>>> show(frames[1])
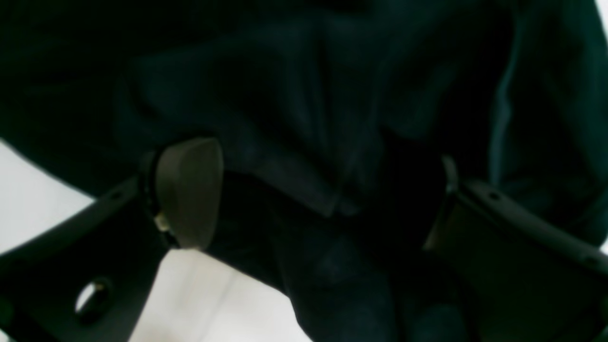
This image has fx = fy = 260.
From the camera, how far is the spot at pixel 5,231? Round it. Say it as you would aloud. Twenty-six centimetres
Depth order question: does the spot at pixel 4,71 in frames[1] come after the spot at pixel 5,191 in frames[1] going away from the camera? No
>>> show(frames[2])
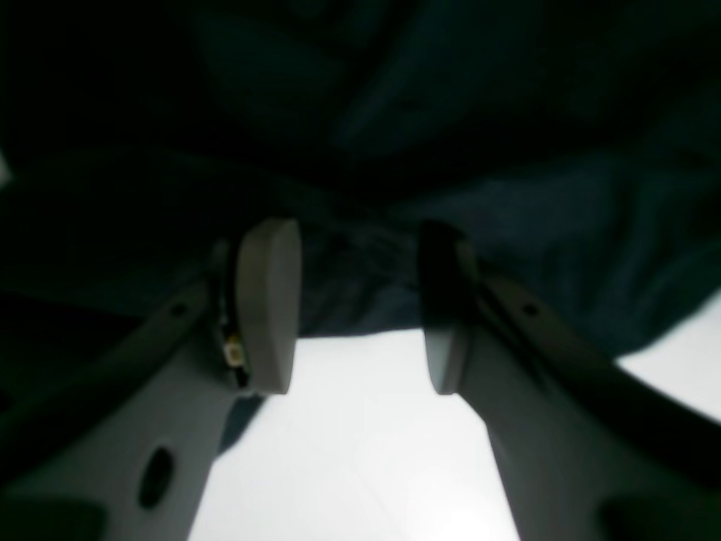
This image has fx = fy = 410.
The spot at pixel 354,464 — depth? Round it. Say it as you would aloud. Seventeen centimetres
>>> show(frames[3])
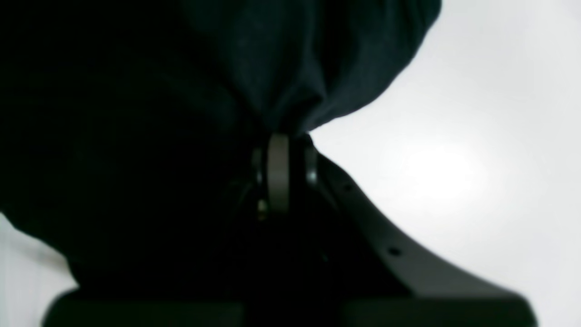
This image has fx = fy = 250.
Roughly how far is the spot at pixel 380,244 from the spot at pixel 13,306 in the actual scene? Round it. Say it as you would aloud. Twenty-six centimetres
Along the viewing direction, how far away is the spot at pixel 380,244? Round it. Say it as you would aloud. Six centimetres
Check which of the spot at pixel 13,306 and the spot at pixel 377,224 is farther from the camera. The spot at pixel 13,306
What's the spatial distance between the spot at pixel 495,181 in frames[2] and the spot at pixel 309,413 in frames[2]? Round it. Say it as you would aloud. Thirteen centimetres
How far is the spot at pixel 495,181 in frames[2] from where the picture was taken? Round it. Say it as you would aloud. Eighteen centimetres
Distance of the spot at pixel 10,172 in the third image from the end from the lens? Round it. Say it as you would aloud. Twenty-five centimetres
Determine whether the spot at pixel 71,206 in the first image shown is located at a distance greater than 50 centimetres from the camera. No
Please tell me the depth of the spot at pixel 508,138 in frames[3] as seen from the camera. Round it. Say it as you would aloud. Nineteen centimetres
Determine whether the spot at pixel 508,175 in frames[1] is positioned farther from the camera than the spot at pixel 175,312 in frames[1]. No
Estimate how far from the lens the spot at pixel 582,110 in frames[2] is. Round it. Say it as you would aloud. Nineteen centimetres
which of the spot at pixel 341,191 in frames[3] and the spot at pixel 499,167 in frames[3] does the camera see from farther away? The spot at pixel 499,167 in frames[3]
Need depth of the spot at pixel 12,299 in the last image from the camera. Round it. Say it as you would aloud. Seventeen centimetres
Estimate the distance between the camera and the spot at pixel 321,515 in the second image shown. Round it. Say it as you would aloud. Seventeen centimetres
